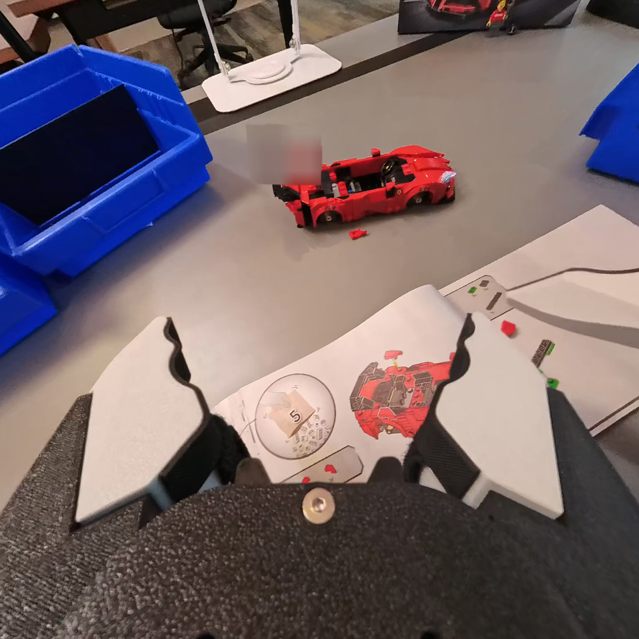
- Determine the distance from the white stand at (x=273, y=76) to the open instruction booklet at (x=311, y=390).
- 0.54 m
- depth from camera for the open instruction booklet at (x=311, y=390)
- 0.19 m
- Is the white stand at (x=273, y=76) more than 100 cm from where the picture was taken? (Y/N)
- N
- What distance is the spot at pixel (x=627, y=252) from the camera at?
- 0.21 m
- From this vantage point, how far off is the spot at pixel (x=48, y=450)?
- 0.06 m
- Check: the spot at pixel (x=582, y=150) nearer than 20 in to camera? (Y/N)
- Y
